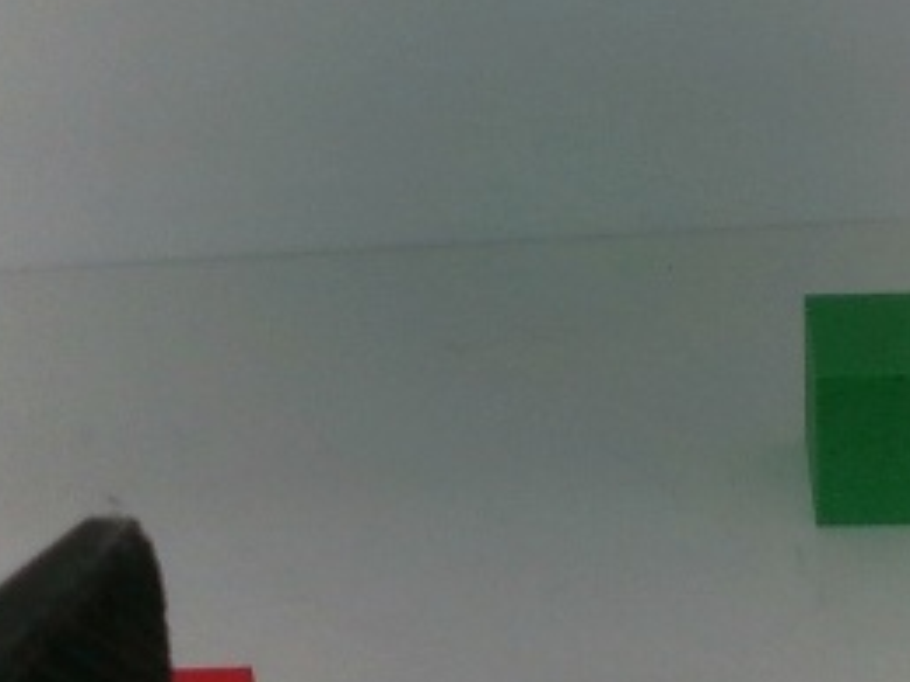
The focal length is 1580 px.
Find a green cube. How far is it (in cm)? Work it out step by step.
Location: (901, 372)
Edge pixels: (901, 295), (901, 522)
Size in the image = 522 - 295 = 227 px
Actual size: about 6.6 cm
Distance from the camera = focal length * actual size / size in the image = 1580 * 6.6 / 227 = 45.9 cm
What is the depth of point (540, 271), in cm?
61.8
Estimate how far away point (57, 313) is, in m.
0.60
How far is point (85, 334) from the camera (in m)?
0.58
